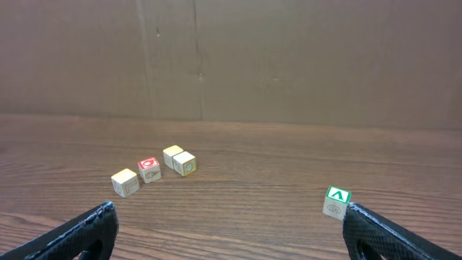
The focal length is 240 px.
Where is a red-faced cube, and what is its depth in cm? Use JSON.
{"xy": [148, 165], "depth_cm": 40.5}
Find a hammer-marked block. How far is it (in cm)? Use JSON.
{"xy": [125, 183], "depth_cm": 37.0}
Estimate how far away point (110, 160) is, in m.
0.479
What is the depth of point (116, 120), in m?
0.669
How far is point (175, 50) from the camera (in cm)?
59.2
